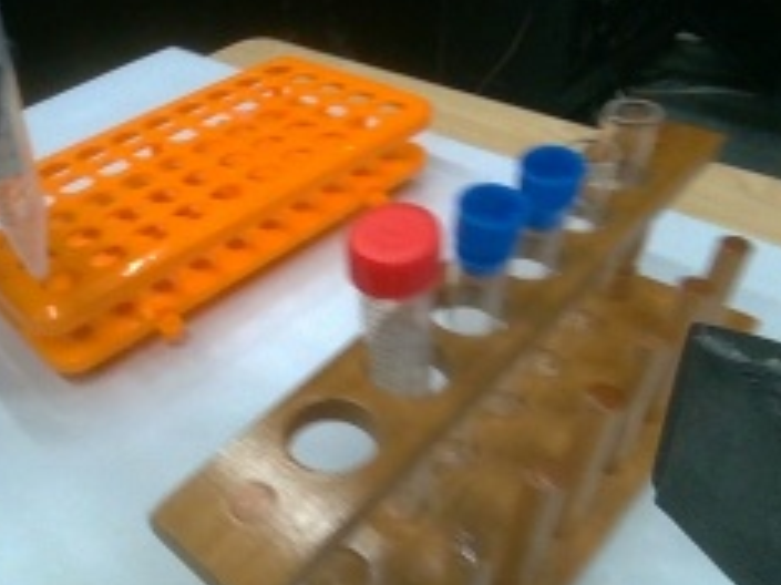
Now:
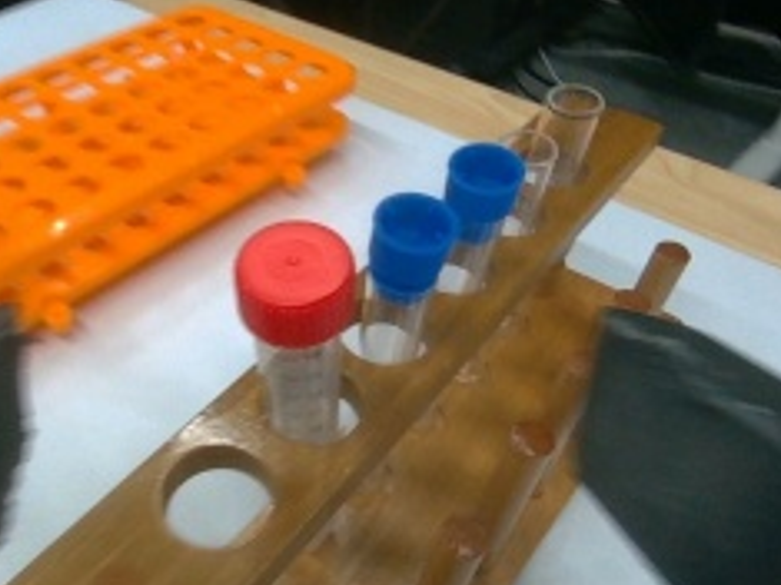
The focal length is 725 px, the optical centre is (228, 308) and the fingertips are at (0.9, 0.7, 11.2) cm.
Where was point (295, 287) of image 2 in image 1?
[395, 250]
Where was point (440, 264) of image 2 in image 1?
[513, 243]
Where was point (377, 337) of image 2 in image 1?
[462, 317]
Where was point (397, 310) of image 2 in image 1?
[478, 289]
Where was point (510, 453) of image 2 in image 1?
[585, 411]
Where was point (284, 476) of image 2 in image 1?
[387, 420]
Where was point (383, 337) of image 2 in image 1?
[468, 318]
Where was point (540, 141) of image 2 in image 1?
[602, 148]
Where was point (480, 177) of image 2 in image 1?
[546, 172]
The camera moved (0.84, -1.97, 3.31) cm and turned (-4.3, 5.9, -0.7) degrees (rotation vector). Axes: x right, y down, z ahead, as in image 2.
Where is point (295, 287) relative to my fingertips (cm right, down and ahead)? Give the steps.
Match in image 1: (395, 250)
Lens distortion: small
With the camera's turn undone = (395, 250) rotated by (4.3, -5.9, 0.7) degrees = (320, 198)
Parallax in y = 198 - 287 = -89 px
Pixels from centre = 198 - 308 = -110 px
Depth = (focal length × move down - pixels from centre × move ahead) / parallax = (725 × (-1.97) - (-110) × 3.31) / (-89) = (-1428.25 - (-364.1)) / (-89) = -1064.15 / (-89) = 12.0 cm
Right of the camera = (x - centre x) × depth / focal length = (295 - 228) × 12.0 / 725 = 1.1 cm
Down from the camera = (y - centre y) × depth / focal length = (287 - 308) × 12.0 / 725 = -0.3 cm
From the fingertips = (right, down, depth) - fingertips = (1.1, -0.3, 12.0) - (0.9, 0.7, 11.2) = (0.2, -1.0, 0.8) cm
Would closing now pinch that exact spot? maybe
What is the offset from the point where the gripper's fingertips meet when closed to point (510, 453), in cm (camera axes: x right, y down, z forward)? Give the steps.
Match in image 1: (585, 411)
Lens distortion: small
With the camera's turn undone = (585, 411) rotated by (4.3, -5.9, 0.7) degrees = (493, 356)
Parallax in y = 356 - 453 = -97 px
Pixels from centre = 356 - 308 = 48 px
Depth = (focal length × move down - pixels from centre × move ahead) / parallax = (725 × (-1.97) - 48 × 3.31) / (-97) = (-1428.25 - 158.88) / (-97) = -1587.13 / (-97) = 16.4 cm
Right of the camera = (x - centre x) × depth / focal length = (510 - 228) × 16.4 / 725 = 6.4 cm
Down from the camera = (y - centre y) × depth / focal length = (453 - 308) × 16.4 / 725 = 3.3 cm
From the fingertips = (right, down, depth) - fingertips = (6.4, 3.3, 16.4) - (0.9, 0.7, 11.2) = (5.5, 2.6, 5.2) cm
Would closing now pinch that exact spot? no
